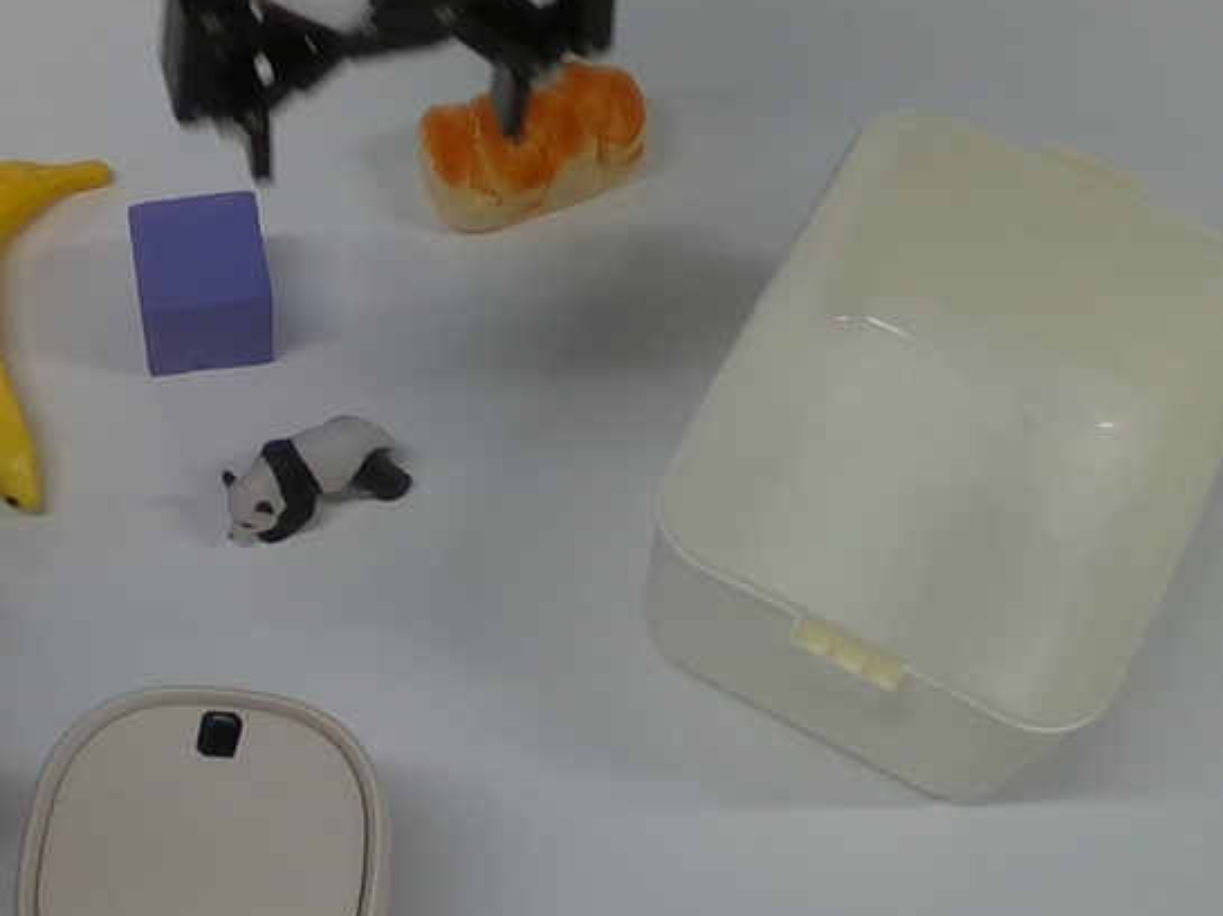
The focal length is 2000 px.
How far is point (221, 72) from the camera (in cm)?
66.6
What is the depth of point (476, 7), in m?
0.646
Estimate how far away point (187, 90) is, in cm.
65.5
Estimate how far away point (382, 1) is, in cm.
59.6
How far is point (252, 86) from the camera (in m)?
0.661
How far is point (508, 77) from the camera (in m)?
0.700
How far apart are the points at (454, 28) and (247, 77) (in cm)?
7.1
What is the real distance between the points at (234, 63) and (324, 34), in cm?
4.5
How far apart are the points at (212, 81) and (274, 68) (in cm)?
2.1
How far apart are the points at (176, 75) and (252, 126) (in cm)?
3.4
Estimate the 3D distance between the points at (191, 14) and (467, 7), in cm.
8.9
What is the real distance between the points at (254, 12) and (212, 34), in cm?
3.9
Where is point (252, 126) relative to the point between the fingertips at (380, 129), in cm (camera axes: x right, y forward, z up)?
-4.3, -3.8, -0.7
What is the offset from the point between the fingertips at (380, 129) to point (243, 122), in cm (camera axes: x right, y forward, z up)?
-4.6, -3.6, -0.5
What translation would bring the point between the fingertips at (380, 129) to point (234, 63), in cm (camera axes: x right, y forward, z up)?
-4.8, -5.2, 1.1
